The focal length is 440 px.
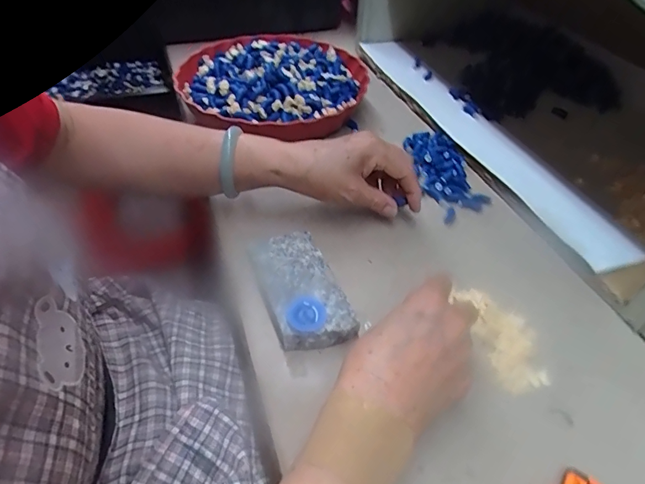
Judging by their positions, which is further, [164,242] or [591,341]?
[164,242]

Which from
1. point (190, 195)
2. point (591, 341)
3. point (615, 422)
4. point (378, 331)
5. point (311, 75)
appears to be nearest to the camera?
point (378, 331)

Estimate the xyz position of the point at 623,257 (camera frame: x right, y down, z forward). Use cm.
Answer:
(28.8, 1.5, 41.9)

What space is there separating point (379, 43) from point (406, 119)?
0.552 ft

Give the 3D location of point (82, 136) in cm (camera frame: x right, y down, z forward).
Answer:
(-21.8, -9.6, 39.7)

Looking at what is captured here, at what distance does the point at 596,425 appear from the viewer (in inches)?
12.48

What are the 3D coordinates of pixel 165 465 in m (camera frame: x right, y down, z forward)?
(-0.113, 0.161, 0.317)

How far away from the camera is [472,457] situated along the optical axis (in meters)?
0.296

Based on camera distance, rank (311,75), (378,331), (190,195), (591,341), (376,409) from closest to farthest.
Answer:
1. (376,409)
2. (378,331)
3. (591,341)
4. (190,195)
5. (311,75)

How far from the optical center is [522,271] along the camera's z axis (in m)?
0.424

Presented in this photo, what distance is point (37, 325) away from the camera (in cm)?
23.7

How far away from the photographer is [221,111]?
0.514 m

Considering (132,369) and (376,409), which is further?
(132,369)

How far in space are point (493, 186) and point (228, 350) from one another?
33.8 centimetres

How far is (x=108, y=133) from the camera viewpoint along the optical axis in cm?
39.8

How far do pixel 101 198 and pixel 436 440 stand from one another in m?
0.381

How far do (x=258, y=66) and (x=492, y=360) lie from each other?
43.4cm

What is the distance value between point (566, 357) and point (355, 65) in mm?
447

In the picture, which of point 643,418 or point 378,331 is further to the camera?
point 643,418

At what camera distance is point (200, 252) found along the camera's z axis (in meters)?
0.455

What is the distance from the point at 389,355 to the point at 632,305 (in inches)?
9.61

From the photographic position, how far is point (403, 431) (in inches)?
9.77

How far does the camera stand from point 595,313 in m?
0.384
